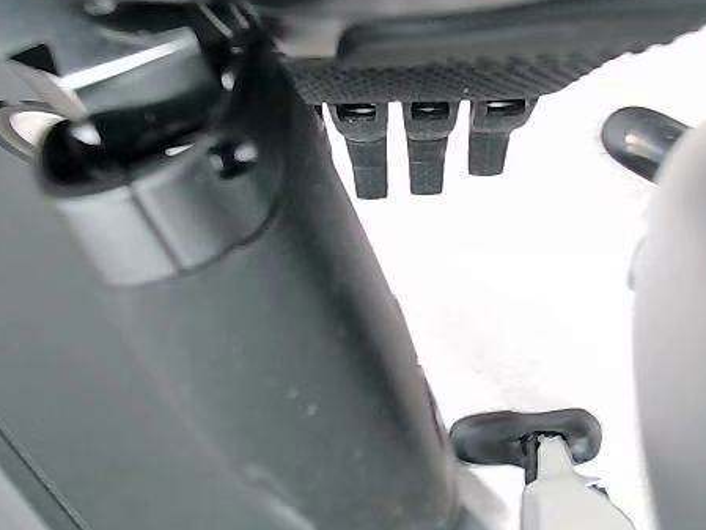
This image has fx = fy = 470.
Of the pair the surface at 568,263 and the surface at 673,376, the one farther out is the surface at 568,263.
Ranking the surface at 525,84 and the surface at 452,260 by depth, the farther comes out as the surface at 452,260.
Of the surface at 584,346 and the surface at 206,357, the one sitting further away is the surface at 584,346.
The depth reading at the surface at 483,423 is 62.8 cm.
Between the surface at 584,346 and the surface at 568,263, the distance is 10.4 cm.
